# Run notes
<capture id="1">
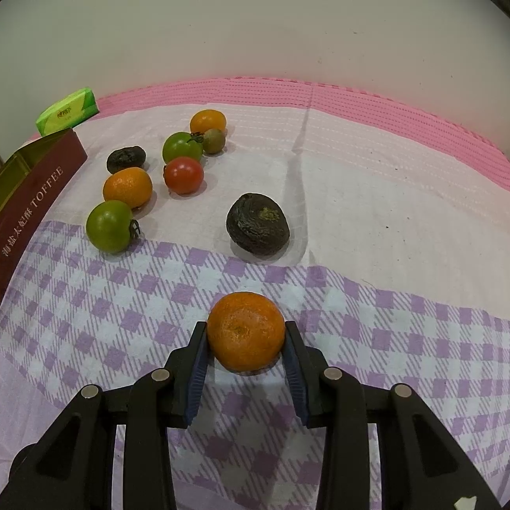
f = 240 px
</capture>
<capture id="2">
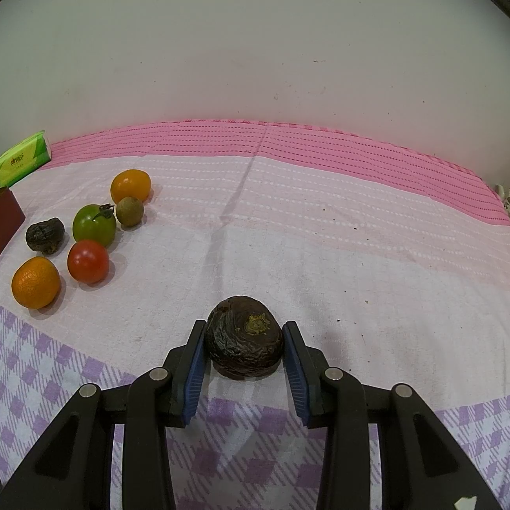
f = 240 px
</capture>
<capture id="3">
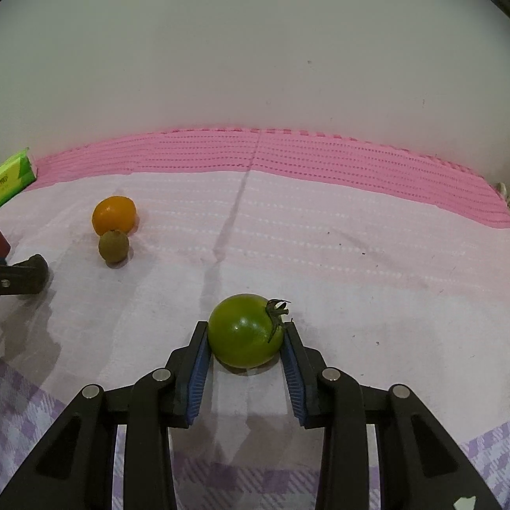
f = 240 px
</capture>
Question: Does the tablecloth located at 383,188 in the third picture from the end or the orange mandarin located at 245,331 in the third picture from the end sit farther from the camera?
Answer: The tablecloth.

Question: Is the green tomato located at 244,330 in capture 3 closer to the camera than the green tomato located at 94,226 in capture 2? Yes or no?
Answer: Yes.

